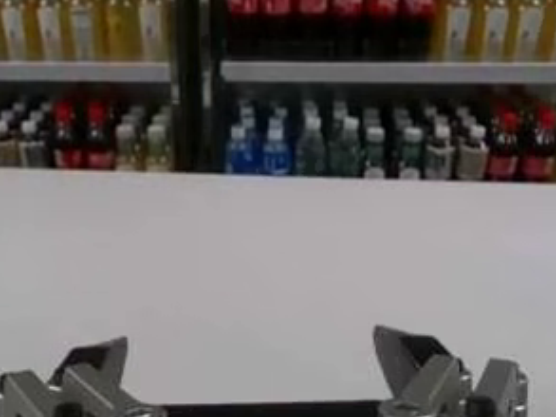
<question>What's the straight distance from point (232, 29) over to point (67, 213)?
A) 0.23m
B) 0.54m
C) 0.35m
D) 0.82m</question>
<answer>D</answer>
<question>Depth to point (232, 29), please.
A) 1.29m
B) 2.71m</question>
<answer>A</answer>
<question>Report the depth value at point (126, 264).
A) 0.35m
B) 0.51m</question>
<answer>B</answer>
